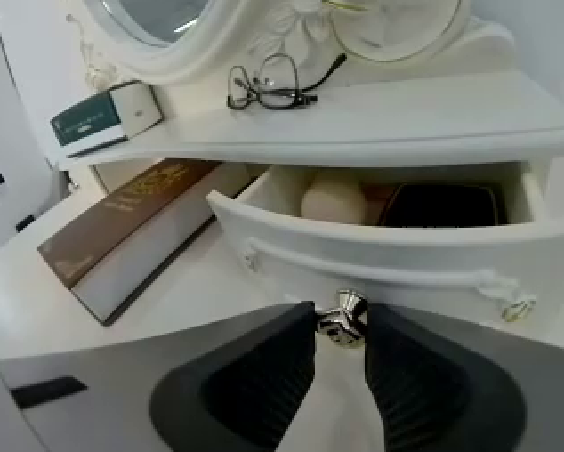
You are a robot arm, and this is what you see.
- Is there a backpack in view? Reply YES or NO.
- NO.
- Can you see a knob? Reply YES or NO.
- YES.
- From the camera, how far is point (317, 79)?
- About 0.242 m.
